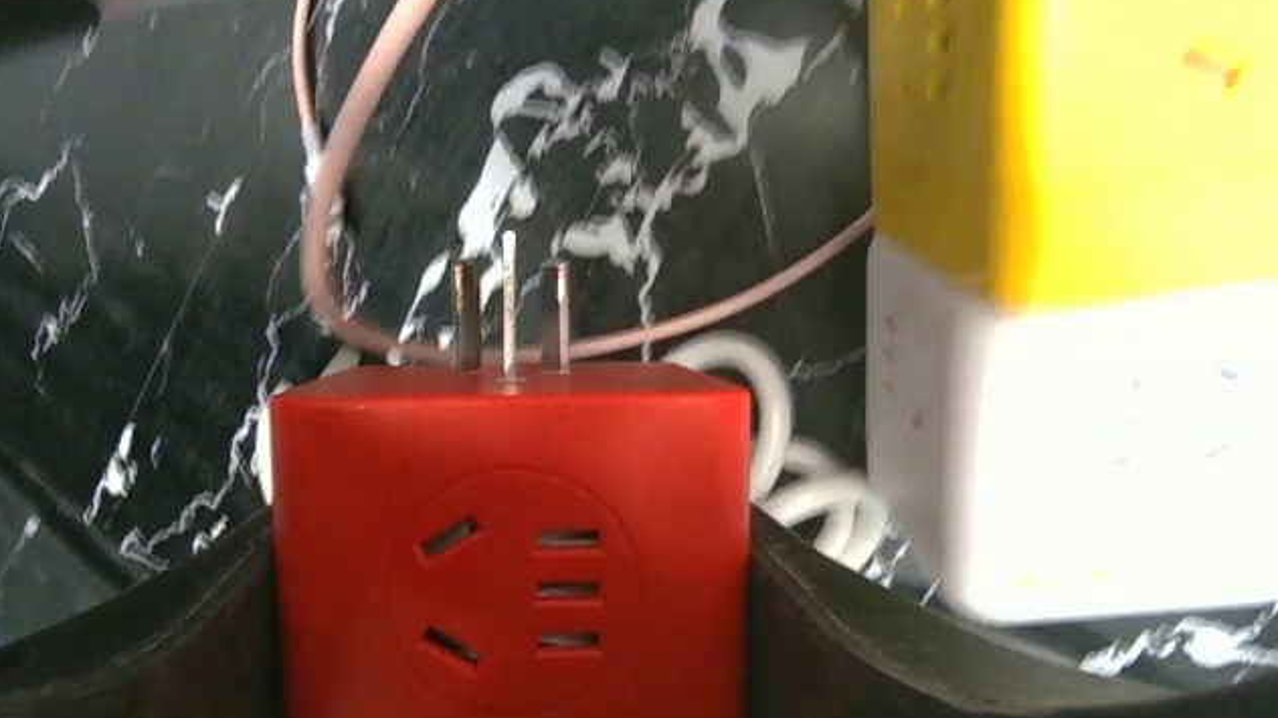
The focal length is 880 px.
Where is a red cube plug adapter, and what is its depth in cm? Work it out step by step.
Pixel: (508, 498)
Opposite edges: (277, 561), (746, 555)
Size in pixels = sqrt((746 - 277)^2 + (561 - 555)^2) = 469 px
Actual size: about 5.7 cm
Distance = focal length * actual size / size in pixels = 880 * 5.7 / 469 = 10.7 cm
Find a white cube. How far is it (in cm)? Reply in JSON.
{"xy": [1115, 437], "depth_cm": 13.2}
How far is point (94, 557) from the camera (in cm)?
31.2
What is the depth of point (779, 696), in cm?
9.7
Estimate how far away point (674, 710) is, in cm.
10.5
